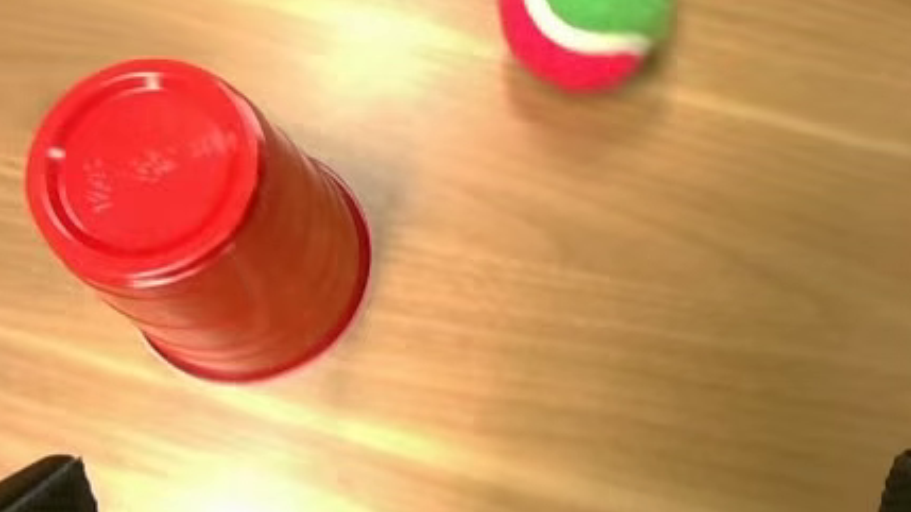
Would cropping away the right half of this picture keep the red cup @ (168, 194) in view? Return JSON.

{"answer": "yes"}

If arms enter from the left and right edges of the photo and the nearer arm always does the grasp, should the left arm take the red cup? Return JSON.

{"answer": "yes"}

